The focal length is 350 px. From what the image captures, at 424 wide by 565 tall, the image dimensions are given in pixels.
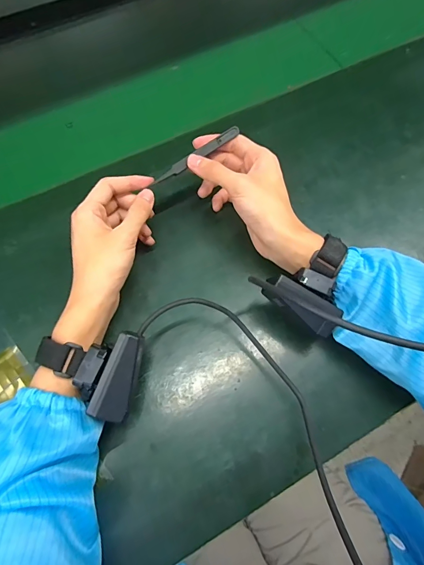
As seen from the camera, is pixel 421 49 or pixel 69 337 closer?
pixel 69 337

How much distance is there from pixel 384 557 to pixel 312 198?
1.447ft

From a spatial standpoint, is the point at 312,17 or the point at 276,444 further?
the point at 312,17

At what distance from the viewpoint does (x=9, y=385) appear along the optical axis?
1.070ft

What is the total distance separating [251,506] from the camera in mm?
299

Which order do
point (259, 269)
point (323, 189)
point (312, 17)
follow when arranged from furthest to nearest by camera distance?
point (312, 17), point (323, 189), point (259, 269)

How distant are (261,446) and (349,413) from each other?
0.298ft

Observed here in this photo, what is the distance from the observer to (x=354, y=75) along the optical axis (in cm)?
47.3

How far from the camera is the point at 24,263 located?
371 millimetres

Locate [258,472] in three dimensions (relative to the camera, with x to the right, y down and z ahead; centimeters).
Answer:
(4.1, 16.8, 30.8)

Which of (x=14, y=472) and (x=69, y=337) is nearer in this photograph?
(x=14, y=472)

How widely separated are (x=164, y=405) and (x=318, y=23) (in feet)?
3.637

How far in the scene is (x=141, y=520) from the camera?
29.5 centimetres

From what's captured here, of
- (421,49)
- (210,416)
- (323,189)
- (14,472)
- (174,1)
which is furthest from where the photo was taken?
(174,1)

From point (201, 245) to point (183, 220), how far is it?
3.8 centimetres

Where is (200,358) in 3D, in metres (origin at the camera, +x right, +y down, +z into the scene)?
(-0.011, 0.075, 0.341)

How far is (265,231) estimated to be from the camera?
327 millimetres

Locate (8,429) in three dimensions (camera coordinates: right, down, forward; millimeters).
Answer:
(-148, 107, 252)

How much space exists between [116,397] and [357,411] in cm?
22.5

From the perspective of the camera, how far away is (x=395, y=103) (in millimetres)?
469

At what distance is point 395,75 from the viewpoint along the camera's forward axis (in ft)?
1.591

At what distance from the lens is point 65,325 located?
0.965ft

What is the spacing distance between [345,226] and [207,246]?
161mm
